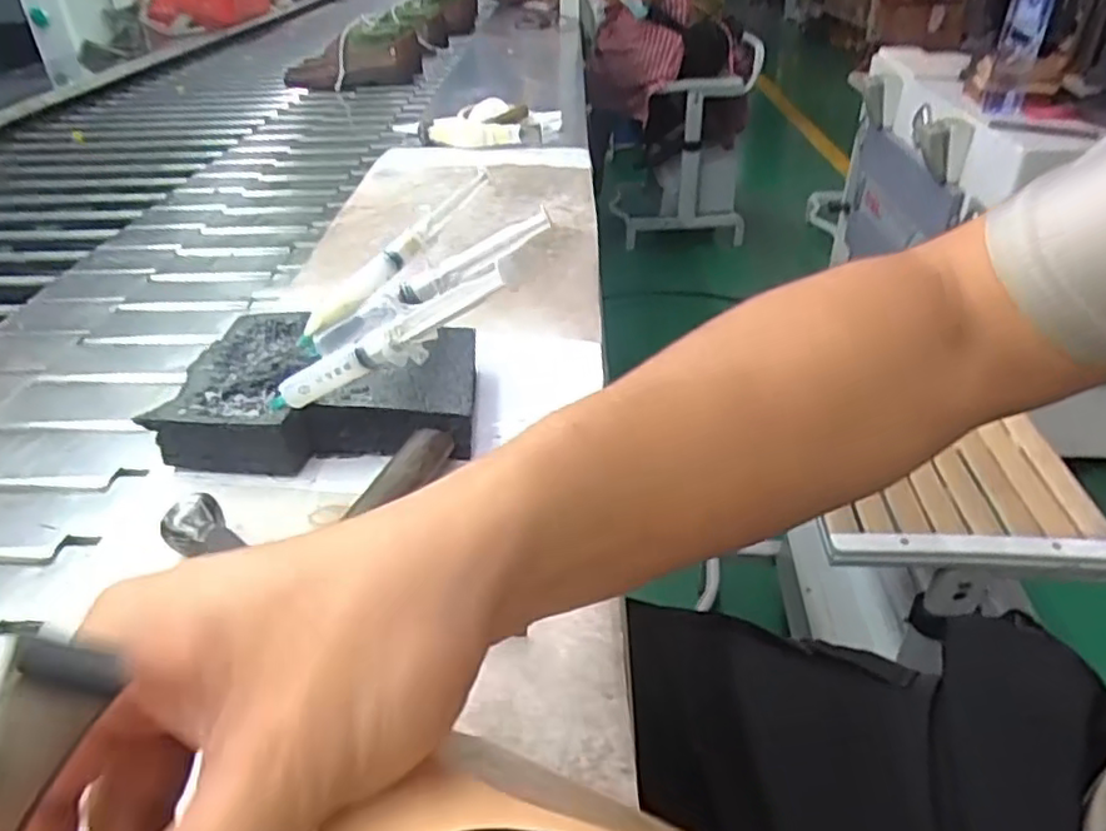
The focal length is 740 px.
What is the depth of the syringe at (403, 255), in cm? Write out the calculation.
Edge pixels: (300, 342), (488, 171)
Physical span: about 16.3 cm
Span in the image = sqrt((488 - 300)^2 + (342 - 171)^2) = 254 px
Depth = focal length * physical span / span in the image = 740 * 16.3 / 254 = 47.5 cm
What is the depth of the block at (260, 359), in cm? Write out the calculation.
Edge pixels: (133, 419), (473, 419)
Physical span: about 19.9 cm
Span in the image = 473 - 133 = 340 px
Depth = focal length * physical span / span in the image = 740 * 19.9 / 340 = 43.3 cm
